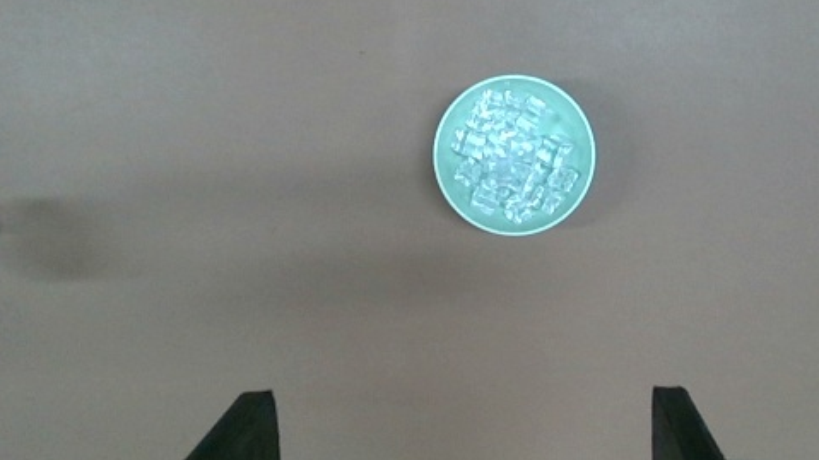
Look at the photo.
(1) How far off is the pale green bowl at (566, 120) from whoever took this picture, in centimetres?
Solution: 57.8 cm
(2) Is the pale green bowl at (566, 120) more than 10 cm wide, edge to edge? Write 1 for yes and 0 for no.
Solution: 1
